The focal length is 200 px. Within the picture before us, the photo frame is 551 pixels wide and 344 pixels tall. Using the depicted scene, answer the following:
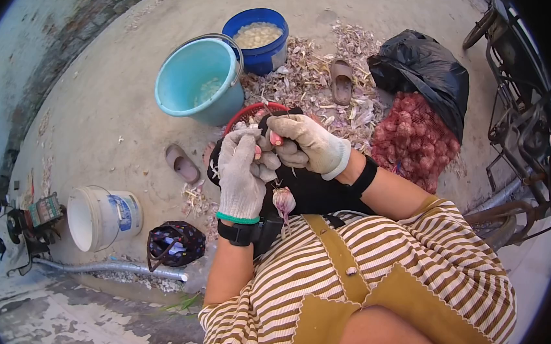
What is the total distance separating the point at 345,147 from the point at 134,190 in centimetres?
107.7

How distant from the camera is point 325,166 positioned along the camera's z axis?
295 millimetres

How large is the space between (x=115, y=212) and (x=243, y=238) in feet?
2.536

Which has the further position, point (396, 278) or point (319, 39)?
point (319, 39)

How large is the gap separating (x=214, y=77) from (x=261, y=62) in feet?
0.886

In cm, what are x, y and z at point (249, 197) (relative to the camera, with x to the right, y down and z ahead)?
(-3.7, 3.7, 28.2)

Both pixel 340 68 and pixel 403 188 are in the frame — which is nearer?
pixel 403 188

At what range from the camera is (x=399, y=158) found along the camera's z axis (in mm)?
700

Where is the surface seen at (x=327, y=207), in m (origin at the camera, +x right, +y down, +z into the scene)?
(0.111, 0.075, 0.414)

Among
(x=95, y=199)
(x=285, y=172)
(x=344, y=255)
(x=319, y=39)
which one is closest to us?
(x=344, y=255)

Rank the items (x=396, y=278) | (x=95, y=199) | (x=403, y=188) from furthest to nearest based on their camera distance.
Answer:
(x=95, y=199) > (x=403, y=188) > (x=396, y=278)

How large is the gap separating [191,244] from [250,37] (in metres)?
0.895

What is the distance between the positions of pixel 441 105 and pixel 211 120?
2.935ft

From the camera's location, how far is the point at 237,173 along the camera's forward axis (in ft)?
0.861

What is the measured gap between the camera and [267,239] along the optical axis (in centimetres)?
31.3

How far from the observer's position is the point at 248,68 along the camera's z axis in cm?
76.5

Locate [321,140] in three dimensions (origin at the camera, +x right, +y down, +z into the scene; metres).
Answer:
(0.063, -0.044, 0.268)

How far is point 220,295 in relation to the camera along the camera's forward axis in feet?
0.872

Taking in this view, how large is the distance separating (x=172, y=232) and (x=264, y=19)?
99.1cm

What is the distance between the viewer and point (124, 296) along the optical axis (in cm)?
80.1

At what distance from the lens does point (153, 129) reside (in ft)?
2.943

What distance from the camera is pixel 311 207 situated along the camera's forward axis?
413 mm
